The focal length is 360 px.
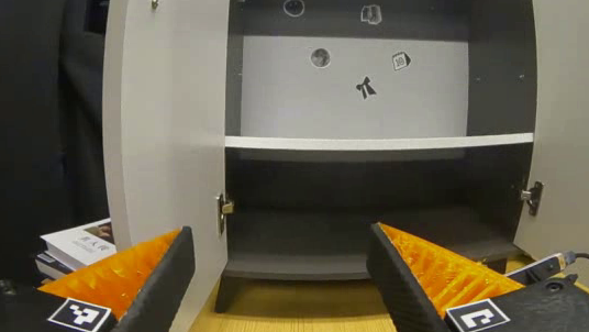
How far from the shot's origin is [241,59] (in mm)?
643

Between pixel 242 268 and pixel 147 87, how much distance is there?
13.13 inches

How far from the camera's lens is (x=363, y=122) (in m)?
0.708

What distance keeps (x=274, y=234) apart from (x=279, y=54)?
39.4cm

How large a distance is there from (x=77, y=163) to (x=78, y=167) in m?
0.015

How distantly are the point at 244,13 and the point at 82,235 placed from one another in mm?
586

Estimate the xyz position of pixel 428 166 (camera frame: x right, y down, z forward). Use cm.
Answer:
(27.1, 1.2, 68.7)

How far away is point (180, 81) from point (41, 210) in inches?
31.58

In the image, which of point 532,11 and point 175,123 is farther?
point 532,11

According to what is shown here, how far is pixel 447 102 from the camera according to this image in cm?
69.2

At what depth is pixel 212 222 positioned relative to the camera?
39.3cm

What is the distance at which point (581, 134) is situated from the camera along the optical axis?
1.059 feet

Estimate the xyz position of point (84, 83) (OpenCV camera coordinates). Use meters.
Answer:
(-0.561, -0.216, 0.789)

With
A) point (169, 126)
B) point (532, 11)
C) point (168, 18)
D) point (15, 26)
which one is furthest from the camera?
point (15, 26)

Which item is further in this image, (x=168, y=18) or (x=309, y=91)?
(x=309, y=91)

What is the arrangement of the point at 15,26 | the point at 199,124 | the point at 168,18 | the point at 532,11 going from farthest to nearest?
the point at 15,26 → the point at 532,11 → the point at 199,124 → the point at 168,18

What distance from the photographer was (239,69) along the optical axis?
632mm

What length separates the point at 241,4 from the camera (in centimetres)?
56.0

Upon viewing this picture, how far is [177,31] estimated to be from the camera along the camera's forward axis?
0.245 m

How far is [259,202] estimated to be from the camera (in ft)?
2.328

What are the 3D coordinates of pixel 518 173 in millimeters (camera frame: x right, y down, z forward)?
(347, 35, 476)

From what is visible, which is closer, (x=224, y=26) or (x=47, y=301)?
(x=47, y=301)

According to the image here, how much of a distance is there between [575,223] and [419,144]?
249 mm
